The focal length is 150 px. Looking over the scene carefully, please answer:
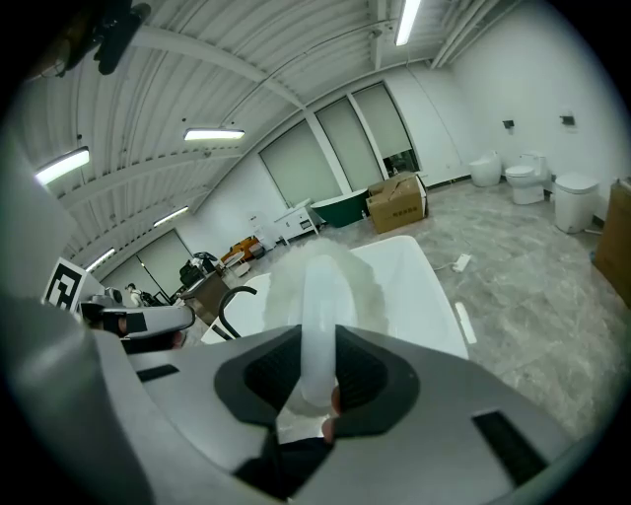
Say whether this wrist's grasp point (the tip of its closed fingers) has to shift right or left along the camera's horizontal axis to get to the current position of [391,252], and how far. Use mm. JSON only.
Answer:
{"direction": "right", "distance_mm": 448}

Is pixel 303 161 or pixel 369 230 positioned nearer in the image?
pixel 369 230

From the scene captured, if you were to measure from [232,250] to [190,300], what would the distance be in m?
4.027

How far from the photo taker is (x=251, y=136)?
2926mm

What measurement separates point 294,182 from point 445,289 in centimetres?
384.6

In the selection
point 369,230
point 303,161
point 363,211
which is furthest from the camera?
point 303,161

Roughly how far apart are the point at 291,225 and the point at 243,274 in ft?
6.228

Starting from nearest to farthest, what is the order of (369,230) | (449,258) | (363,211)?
(449,258) → (369,230) → (363,211)

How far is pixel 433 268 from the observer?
1146 mm

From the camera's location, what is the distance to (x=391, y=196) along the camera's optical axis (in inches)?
71.43

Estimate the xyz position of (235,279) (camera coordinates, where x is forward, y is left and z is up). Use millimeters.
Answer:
(3847, 2394, -739)

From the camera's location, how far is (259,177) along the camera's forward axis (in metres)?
3.731

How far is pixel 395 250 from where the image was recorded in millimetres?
843

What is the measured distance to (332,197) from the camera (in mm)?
3598

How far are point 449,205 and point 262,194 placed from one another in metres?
4.335

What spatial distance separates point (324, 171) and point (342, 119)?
1256 mm

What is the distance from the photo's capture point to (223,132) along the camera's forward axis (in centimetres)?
178.3

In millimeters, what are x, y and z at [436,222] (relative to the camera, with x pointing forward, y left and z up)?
(1649, -1534, 411)

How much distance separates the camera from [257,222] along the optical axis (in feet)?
14.231

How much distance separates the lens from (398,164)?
274.3 cm

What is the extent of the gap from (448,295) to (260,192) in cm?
456.1

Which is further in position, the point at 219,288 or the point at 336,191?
the point at 336,191

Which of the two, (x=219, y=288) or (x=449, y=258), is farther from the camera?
(x=219, y=288)

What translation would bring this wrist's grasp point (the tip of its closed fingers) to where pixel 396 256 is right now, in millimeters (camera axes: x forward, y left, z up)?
(746, -479, 32)

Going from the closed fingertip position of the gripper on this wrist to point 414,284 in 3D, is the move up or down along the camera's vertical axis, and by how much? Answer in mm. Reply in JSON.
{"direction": "down", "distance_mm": 105}

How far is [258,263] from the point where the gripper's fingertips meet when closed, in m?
4.187

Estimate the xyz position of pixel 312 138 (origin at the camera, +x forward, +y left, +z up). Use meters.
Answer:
(2.983, 0.183, 2.700)
